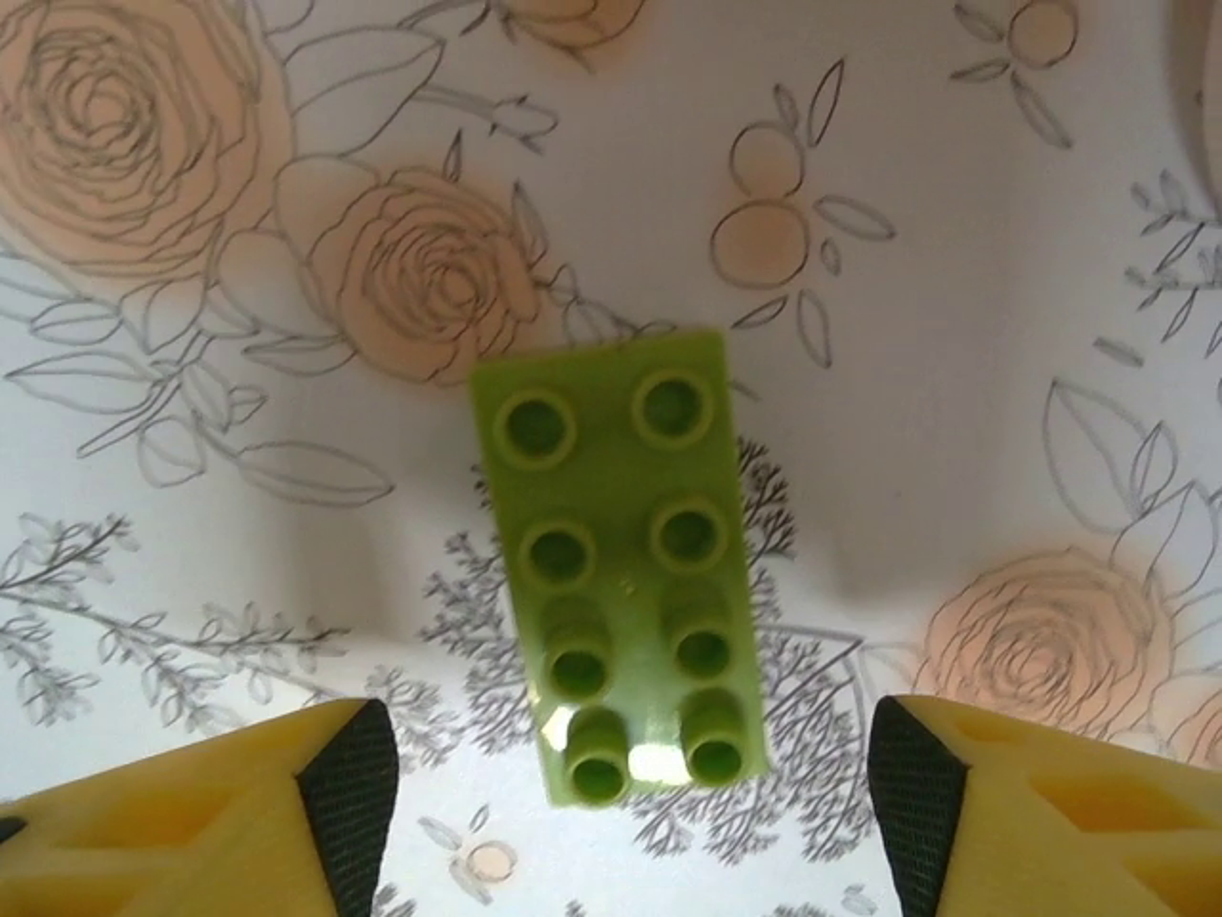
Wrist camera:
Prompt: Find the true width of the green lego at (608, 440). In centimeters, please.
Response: 3.0 cm

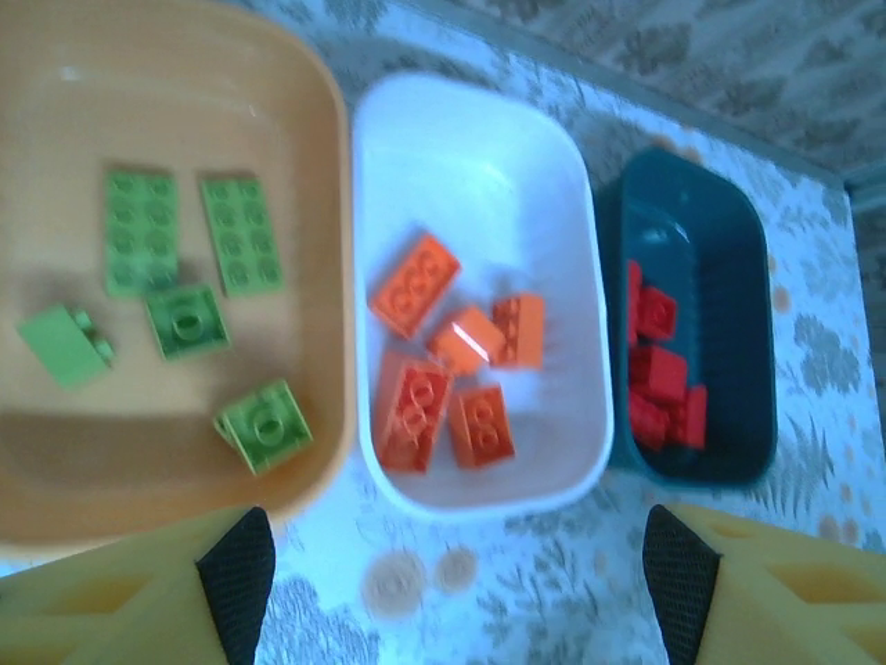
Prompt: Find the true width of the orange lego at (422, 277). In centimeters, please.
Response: 3.1 cm

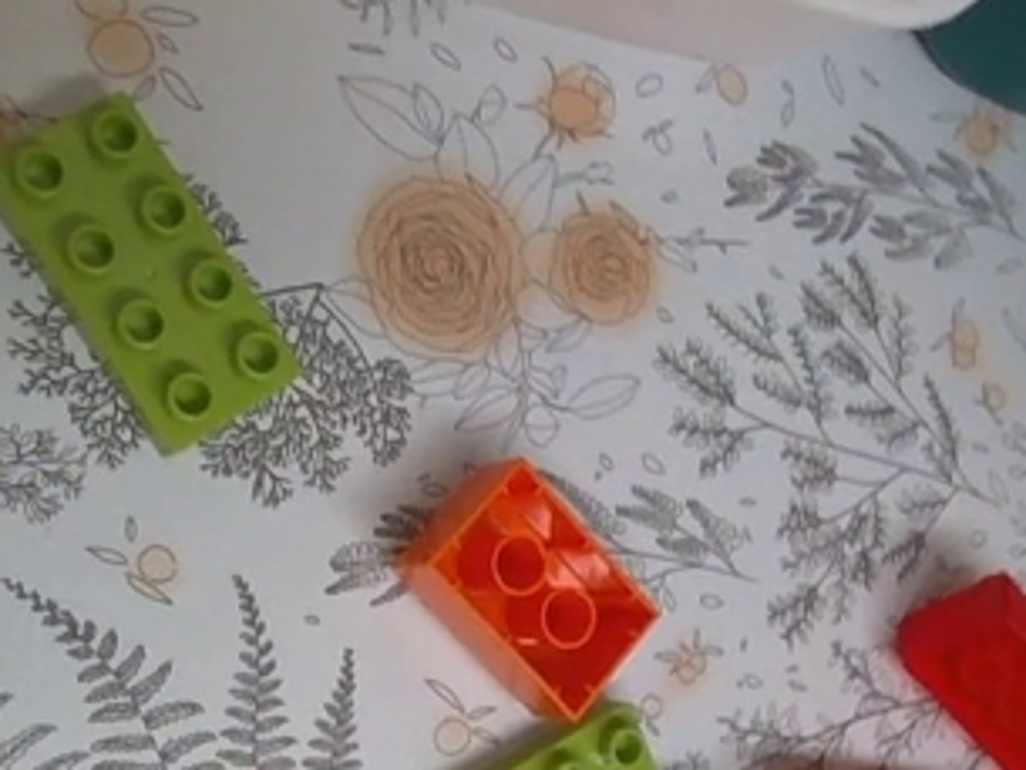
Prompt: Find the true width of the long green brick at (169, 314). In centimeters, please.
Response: 3.2 cm

